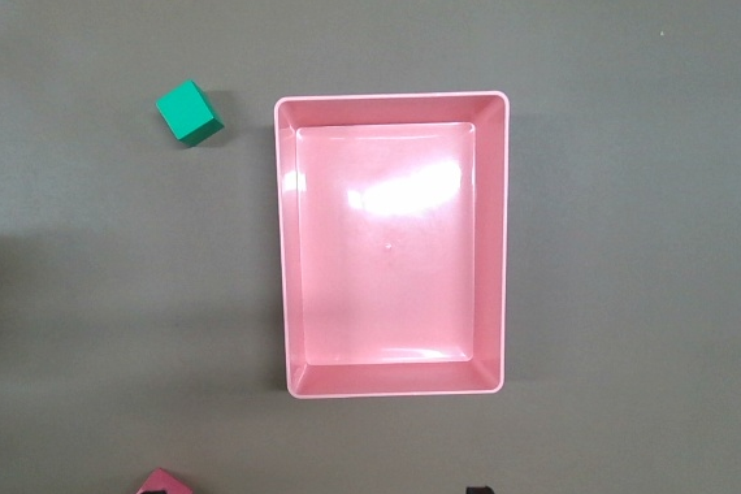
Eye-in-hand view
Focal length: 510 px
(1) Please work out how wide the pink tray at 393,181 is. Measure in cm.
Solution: 25.0
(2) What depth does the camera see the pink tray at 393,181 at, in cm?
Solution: 61.7
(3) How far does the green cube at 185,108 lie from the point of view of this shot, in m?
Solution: 0.559
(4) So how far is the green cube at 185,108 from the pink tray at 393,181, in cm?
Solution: 25.3
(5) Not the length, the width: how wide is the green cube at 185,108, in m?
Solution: 0.053
